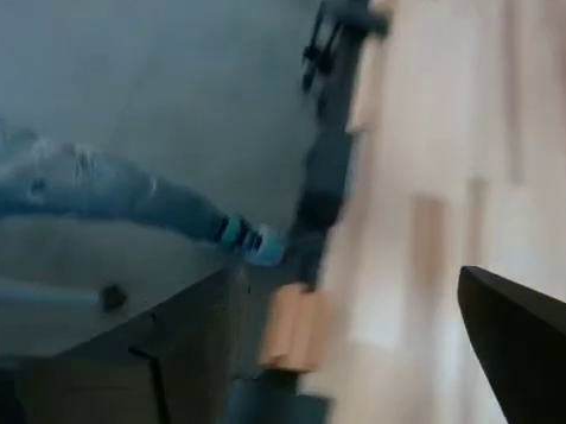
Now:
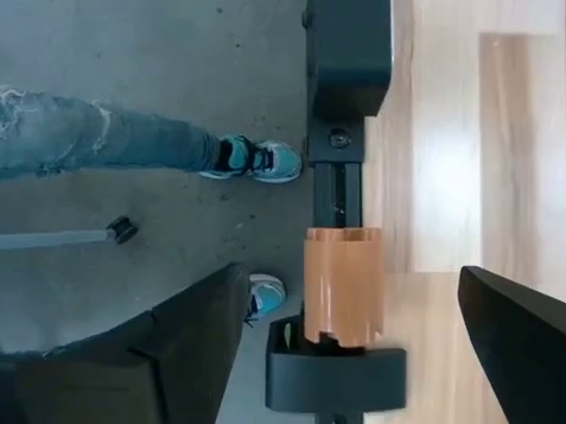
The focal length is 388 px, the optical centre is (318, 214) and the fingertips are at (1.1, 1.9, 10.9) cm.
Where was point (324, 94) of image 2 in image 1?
[307, 205]
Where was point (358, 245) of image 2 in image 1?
[311, 299]
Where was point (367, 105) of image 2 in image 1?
[332, 218]
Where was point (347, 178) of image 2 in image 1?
[313, 262]
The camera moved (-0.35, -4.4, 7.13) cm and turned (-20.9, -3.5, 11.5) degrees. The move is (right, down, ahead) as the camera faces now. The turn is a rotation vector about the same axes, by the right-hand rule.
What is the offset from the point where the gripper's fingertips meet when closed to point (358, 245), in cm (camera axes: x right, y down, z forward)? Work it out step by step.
Same point in image 1: (311, 299)
Lens distortion: small
Corrected for the turn = (311, 299) rotated by (20.9, 3.5, -11.5) degrees = (337, 154)
Shift in y = 154 - 245 = -91 px
Pixels from centre = 154 - 214 = -60 px
Depth = (focal length * move down - pixels from centre * move ahead) / shift = (388 * (-4.4) - (-60) * 7.13) / (-91) = (-1707.2 - (-427.8)) / (-91) = -1279.4 / (-91) = 14.1 cm
Right of the camera = (x - centre x) * depth / focal length = (358 - 318) * 14.1 / 388 = 1.5 cm
Down from the camera = (y - centre y) * depth / focal length = (245 - 214) * 14.1 / 388 = 1.1 cm
From the fingertips = (right, down, depth) - fingertips = (1.5, 1.1, 14.1) - (1.1, 1.9, 10.9) = (0.4, -0.8, 3.2) cm
Between the fingers? no
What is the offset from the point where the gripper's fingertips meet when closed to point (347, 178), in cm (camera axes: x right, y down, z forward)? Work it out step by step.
Same point in image 1: (313, 262)
Lens distortion: small
Corrected for the turn = (313, 262) rotated by (20.9, 3.5, -11.5) degrees = (332, 117)
Shift in y = 117 - 178 = -61 px
Pixels from centre = 117 - 214 = -97 px
Depth = (focal length * move down - pixels from centre * move ahead) / shift = (388 * (-4.4) - (-97) * 7.13) / (-61) = (-1707.2 - (-691.61)) / (-61) = -1015.59 / (-61) = 16.6 cm
Right of the camera = (x - centre x) * depth / focal length = (347 - 318) * 16.6 / 388 = 1.2 cm
Down from the camera = (y - centre y) * depth / focal length = (178 - 214) * 16.6 / 388 = -1.5 cm
From the fingertips = (right, down, depth) - fingertips = (1.2, -1.5, 16.6) - (1.1, 1.9, 10.9) = (0.1, -3.4, 5.7) cm
Between the fingers? no
